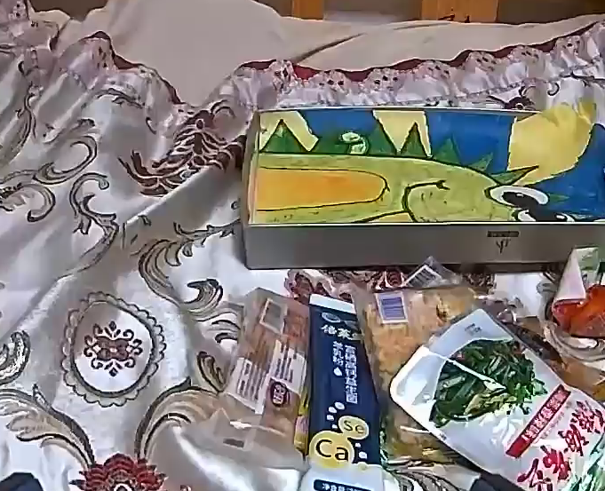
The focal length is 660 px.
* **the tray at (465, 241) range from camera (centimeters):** 47
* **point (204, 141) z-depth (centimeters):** 66
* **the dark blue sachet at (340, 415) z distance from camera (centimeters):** 34
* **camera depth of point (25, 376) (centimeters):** 33
